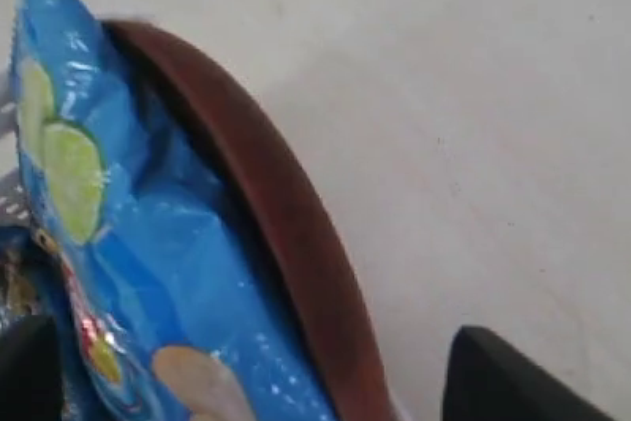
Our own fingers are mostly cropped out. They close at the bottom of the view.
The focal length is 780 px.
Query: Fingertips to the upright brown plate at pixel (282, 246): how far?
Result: 2.9 cm
